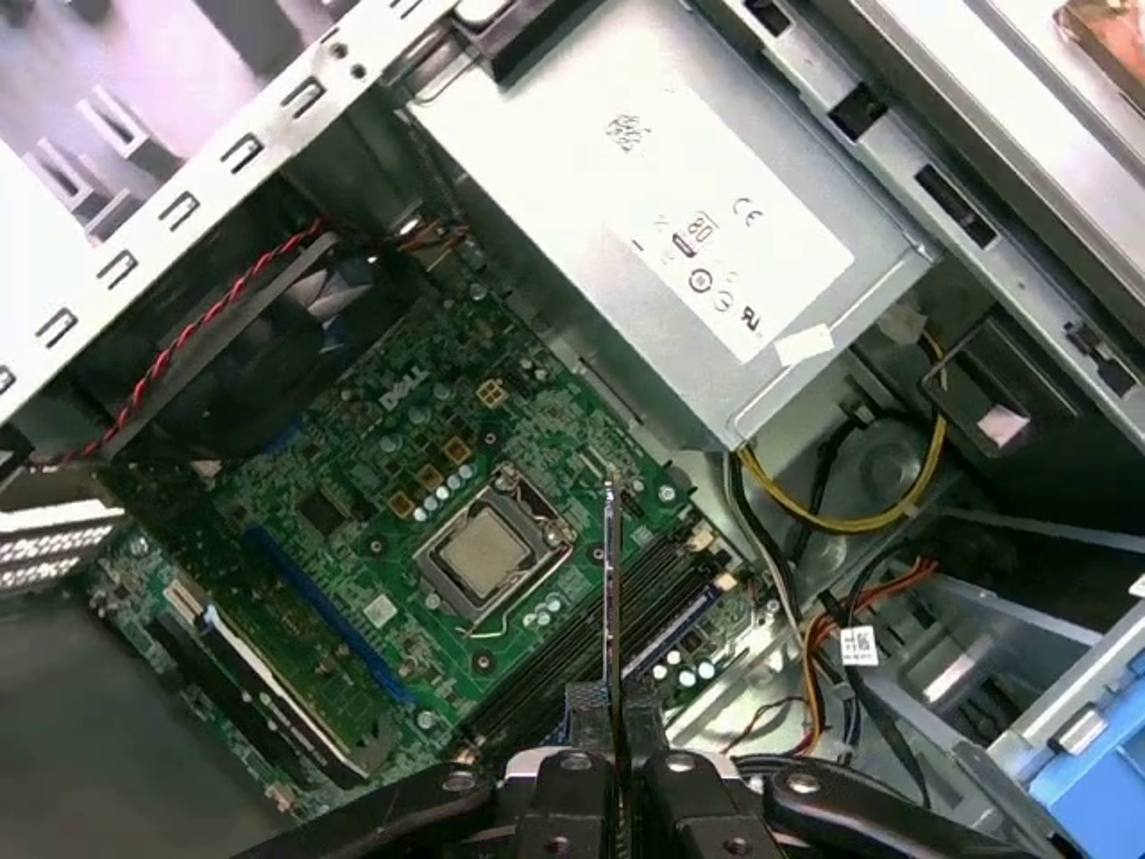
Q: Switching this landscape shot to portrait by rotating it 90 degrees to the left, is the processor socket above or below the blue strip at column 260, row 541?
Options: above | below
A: above
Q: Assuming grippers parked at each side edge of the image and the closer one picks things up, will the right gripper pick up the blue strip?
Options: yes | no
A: no
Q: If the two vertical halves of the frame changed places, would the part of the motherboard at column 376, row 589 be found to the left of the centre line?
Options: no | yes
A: no
